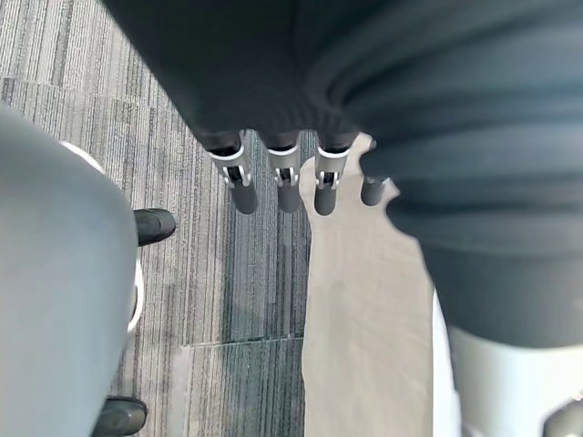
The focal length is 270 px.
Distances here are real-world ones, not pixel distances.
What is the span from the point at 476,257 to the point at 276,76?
6.2 cm

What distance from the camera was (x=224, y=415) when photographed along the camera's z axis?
0.554 m

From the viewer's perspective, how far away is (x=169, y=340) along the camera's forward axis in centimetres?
52.9

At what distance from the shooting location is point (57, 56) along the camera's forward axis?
1.701ft

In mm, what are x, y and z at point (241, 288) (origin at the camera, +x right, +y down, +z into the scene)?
(-122, 130, 585)

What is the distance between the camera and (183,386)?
532mm

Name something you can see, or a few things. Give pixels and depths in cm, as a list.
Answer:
- floor (228, 299): 57.3 cm

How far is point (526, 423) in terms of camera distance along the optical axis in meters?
0.062

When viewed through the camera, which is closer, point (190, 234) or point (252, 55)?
point (252, 55)

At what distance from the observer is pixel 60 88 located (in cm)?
51.6

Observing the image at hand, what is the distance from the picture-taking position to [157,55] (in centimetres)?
6.4

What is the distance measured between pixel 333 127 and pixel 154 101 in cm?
62.2

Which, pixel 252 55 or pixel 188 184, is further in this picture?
pixel 188 184

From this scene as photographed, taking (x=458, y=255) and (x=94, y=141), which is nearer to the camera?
(x=458, y=255)

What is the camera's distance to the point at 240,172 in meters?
0.135

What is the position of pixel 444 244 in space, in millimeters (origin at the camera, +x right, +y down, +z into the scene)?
(32, 4, 62)

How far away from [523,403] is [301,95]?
90mm

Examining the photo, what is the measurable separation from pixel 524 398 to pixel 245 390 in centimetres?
61.4
